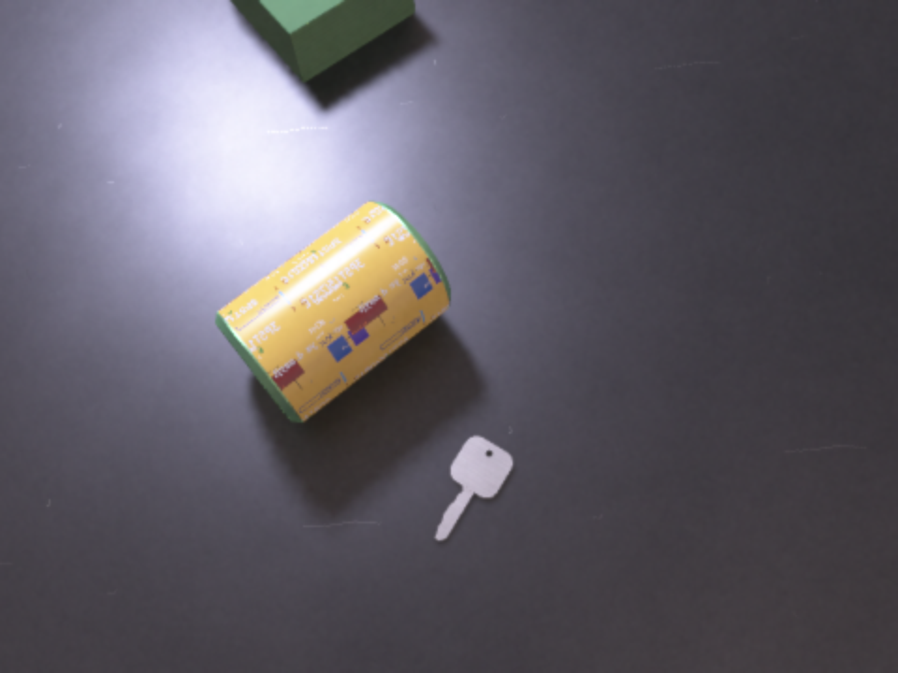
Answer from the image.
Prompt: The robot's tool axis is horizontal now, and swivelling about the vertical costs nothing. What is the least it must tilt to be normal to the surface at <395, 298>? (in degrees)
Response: About 44 deg.

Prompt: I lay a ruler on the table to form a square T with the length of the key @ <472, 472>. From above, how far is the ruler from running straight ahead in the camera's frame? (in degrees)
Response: About 58 deg.

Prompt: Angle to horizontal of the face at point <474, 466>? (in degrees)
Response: About 0 deg.

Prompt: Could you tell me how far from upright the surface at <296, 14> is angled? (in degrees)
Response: About 90 deg.

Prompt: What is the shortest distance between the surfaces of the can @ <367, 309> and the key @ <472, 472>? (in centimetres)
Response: About 6.3 centimetres.

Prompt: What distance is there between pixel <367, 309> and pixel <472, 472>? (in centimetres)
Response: About 10.7 centimetres.

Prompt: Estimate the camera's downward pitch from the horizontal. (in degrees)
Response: About 68 deg.

